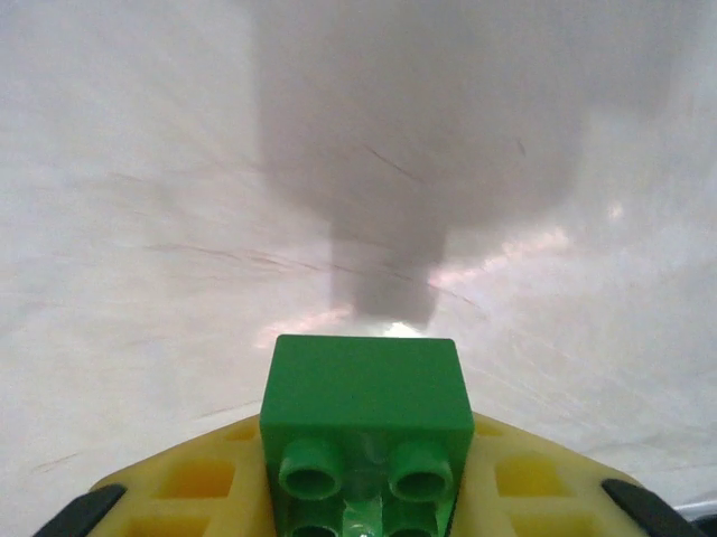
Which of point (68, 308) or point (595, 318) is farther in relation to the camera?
point (68, 308)

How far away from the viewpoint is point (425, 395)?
0.225 ft

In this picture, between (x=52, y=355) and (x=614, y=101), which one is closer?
(x=614, y=101)

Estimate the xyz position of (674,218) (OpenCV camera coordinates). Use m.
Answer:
(0.086, -0.014, 0.117)

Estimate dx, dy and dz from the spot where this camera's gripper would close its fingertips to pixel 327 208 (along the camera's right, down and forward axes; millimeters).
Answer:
(-9, -53, 37)

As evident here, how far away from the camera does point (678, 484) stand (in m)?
0.154

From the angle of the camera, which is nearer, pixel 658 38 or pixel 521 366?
pixel 658 38

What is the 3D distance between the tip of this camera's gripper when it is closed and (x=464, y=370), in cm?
6.4

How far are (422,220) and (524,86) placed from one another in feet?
0.141

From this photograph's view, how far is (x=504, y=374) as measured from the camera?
145mm

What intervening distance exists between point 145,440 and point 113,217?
98 mm

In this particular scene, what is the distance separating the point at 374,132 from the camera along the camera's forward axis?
119mm

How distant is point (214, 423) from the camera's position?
0.567 ft

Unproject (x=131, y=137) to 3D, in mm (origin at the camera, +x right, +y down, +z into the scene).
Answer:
(-65, -39, 129)

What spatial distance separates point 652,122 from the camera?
0.108 m

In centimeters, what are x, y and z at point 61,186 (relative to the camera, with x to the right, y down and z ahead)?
(-9.3, -2.7, 13.9)

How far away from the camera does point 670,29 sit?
0.100 m

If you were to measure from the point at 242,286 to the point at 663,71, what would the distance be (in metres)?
0.129

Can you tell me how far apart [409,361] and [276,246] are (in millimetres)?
75

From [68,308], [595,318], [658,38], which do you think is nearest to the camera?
[658,38]

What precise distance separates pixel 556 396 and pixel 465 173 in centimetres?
8.2

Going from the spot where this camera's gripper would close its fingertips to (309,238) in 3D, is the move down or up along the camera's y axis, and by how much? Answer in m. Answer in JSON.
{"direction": "up", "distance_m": 0.045}

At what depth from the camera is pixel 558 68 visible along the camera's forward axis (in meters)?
0.106

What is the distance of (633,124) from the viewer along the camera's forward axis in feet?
0.358

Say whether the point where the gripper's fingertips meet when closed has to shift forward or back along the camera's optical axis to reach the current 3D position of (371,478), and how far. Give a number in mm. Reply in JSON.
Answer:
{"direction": "back", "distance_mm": 24}

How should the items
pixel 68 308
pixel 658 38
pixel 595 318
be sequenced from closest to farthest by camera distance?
pixel 658 38 < pixel 595 318 < pixel 68 308

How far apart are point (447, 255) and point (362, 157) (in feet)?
0.125
